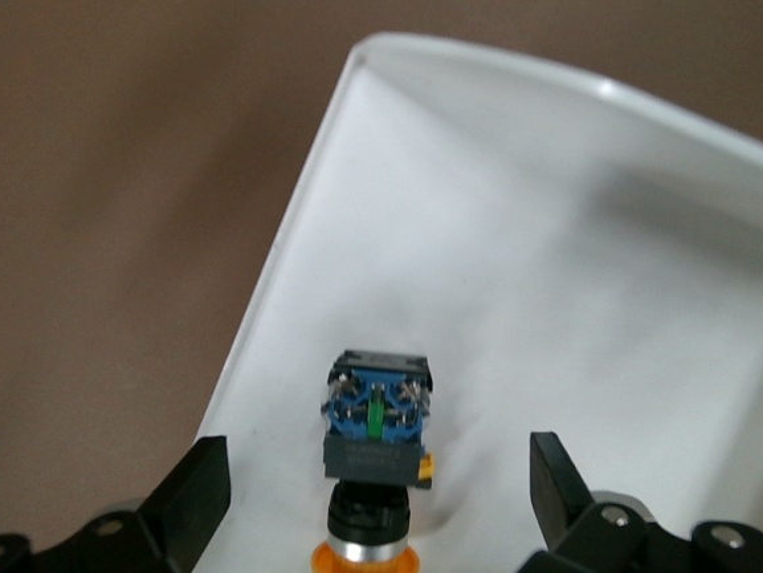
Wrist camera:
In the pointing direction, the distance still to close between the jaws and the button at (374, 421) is 1 in.
